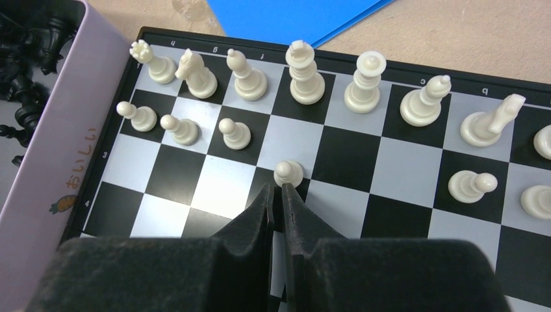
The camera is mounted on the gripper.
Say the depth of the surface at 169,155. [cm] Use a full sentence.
The camera sees the surface at 169,155 at a depth of 17.0 cm.
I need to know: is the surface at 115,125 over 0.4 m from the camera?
no
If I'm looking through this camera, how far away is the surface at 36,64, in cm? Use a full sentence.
In camera coordinates, the surface at 36,64 has a depth of 22.0 cm.
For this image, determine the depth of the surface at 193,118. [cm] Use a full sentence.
The surface at 193,118 appears at a camera distance of 17.3 cm.
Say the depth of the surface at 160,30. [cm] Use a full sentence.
From the lens, the surface at 160,30 is about 19.2 cm away.
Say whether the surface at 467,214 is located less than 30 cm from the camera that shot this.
yes
